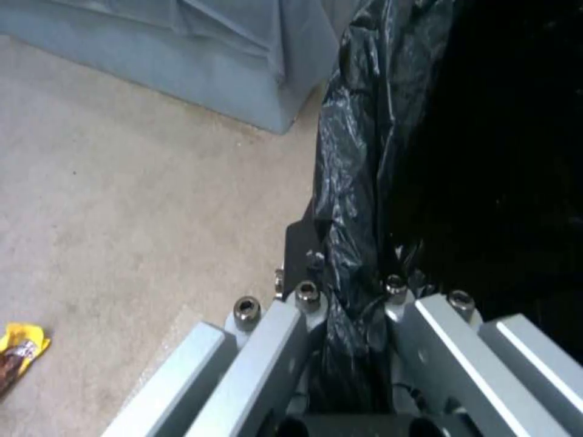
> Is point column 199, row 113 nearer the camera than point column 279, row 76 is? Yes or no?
no
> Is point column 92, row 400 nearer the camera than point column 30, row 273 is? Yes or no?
yes
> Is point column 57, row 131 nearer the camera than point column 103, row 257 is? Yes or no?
no
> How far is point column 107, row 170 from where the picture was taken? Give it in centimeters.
approximately 74.6 centimetres
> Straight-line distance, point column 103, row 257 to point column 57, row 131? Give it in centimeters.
approximately 43.7 centimetres
